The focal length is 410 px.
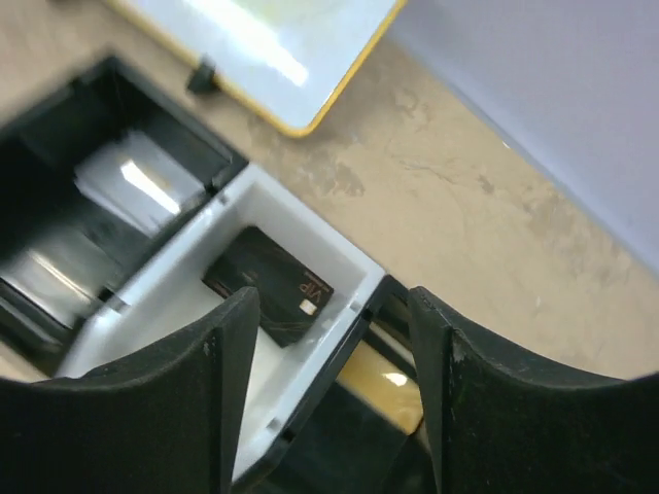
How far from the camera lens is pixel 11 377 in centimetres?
26.2

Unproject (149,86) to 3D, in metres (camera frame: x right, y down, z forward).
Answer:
(-0.124, -0.110, 0.266)

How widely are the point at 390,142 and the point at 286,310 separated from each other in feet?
0.680

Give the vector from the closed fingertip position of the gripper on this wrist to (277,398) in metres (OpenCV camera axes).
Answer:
(-0.034, 0.072, 0.093)

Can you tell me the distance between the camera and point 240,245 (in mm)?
320

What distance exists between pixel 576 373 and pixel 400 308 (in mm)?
227

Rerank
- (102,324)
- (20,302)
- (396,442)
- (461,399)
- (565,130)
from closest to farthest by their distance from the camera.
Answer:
(461,399) < (102,324) < (20,302) < (396,442) < (565,130)

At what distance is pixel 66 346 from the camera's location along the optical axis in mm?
226

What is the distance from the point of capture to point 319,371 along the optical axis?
24.8 centimetres

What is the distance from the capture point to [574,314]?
0.427 m

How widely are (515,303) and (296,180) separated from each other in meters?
0.249

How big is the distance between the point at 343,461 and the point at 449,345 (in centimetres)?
25.6

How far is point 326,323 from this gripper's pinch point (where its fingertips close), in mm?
137

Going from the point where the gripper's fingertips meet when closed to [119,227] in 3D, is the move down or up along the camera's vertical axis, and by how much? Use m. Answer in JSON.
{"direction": "up", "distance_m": 0.034}

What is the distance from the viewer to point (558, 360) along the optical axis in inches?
15.91

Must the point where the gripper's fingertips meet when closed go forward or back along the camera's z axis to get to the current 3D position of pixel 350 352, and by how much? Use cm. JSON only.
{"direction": "forward", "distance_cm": 10.8}

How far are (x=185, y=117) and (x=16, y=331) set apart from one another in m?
0.166

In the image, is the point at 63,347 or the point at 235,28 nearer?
the point at 63,347

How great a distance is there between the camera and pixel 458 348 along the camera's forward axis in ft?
0.293

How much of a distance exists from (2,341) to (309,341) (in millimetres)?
191

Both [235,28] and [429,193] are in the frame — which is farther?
[429,193]

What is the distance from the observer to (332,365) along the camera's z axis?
25.1cm

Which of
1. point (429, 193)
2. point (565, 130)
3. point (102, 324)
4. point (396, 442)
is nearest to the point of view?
point (102, 324)

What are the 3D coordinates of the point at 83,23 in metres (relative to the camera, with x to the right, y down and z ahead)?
(-0.217, -0.197, 0.344)

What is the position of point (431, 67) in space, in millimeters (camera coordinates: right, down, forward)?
(110, -213, 463)

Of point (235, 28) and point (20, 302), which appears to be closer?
point (20, 302)

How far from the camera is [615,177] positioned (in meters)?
0.455
